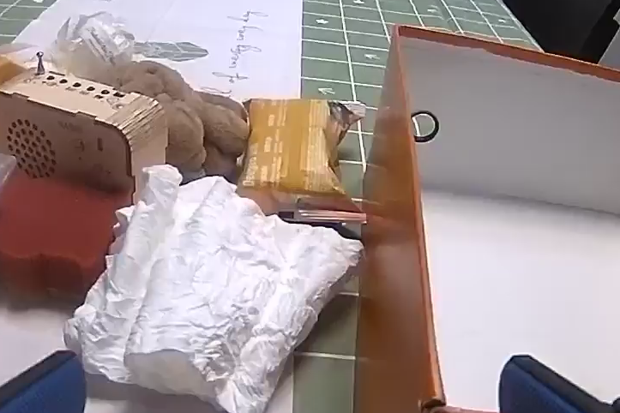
Q: After turning the image 90 degrees clockwise, is the brown yarn above or below the yellow packet at (292,148)?
A: Above.
Q: Would pulling the brown yarn toward the yellow packet at (292,148) mean dragging it to the left in the image?
A: No.
